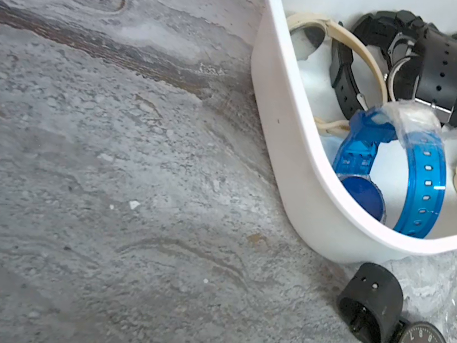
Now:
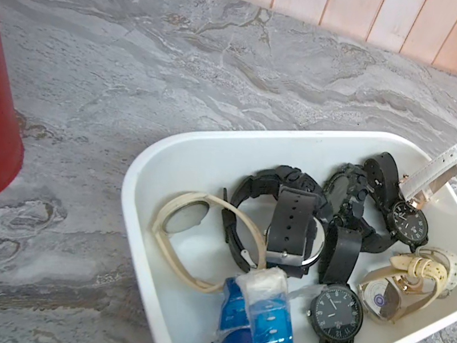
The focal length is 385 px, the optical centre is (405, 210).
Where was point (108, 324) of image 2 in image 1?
[209, 116]
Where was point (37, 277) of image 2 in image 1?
[141, 42]
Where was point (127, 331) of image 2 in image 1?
[227, 129]
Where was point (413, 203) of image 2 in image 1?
out of view
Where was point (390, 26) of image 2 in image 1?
out of view
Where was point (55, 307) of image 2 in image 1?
[158, 79]
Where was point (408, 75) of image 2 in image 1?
out of view
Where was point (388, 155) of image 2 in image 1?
out of view
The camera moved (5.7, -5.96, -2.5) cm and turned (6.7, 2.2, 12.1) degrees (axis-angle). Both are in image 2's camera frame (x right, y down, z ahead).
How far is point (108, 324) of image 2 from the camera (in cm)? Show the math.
Match in image 1: (209, 116)
Lens distortion: small, but non-square pixels can throw off triangulation
Depth ≈ 21.7 cm
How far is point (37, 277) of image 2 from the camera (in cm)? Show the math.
Match in image 1: (141, 42)
Lens distortion: small, but non-square pixels can throw off triangulation
Depth ≈ 21.1 cm
